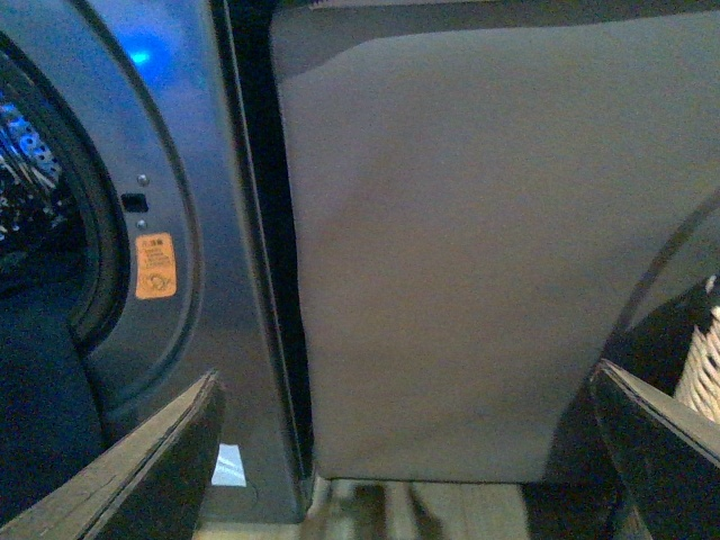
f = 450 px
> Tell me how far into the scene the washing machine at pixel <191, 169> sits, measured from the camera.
29.2cm
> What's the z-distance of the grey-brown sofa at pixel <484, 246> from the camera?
31.6cm
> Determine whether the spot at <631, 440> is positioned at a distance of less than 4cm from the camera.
no
